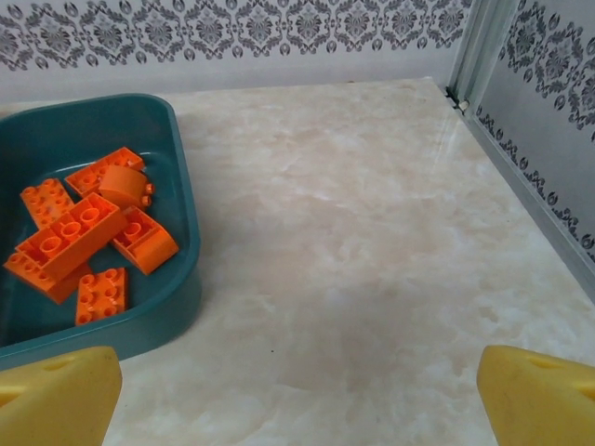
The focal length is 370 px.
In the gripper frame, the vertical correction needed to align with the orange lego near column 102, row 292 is 79 mm down.
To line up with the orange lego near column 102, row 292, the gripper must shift left.
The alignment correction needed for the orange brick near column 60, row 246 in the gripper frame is 161 mm left and 47 mm down.
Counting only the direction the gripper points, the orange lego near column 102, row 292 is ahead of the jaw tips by 141 mm.
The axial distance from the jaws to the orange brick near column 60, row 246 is 149 mm.
